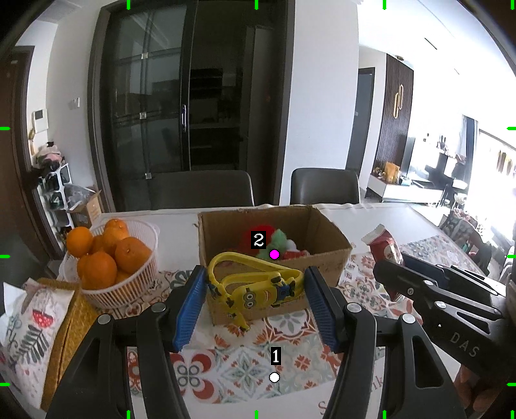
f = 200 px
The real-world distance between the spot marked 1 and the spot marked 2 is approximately 20.8 cm.
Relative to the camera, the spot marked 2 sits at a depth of 32.4 cm.
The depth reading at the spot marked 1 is 23.7 cm.
